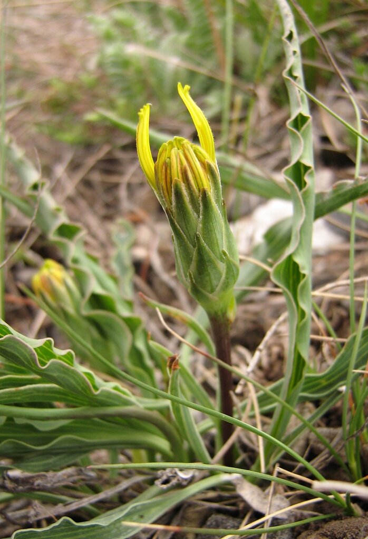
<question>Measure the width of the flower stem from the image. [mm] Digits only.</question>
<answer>2</answer>
